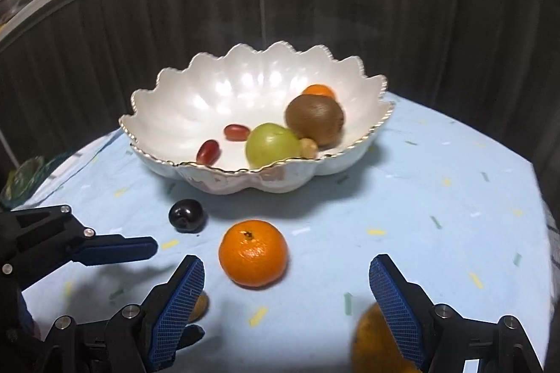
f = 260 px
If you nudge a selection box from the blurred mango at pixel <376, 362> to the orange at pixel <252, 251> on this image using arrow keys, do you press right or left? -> left
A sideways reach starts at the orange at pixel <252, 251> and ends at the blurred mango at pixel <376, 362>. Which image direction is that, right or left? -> right
